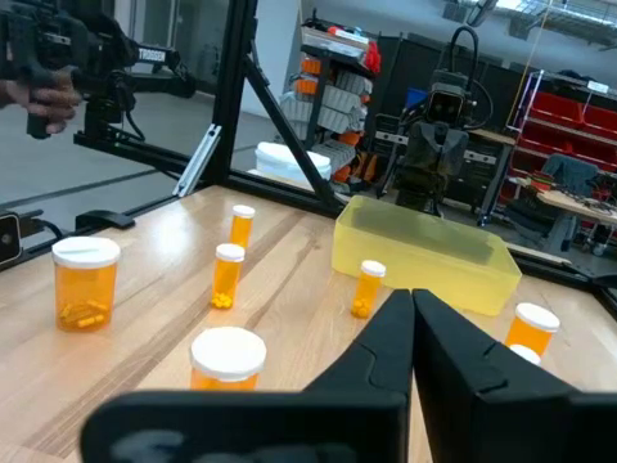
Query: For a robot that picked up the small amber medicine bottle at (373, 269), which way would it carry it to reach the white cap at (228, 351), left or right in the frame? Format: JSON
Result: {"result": "left"}
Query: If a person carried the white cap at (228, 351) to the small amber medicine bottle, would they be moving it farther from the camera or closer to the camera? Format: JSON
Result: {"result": "farther"}
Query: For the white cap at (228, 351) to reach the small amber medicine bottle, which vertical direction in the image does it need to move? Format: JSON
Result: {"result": "up"}
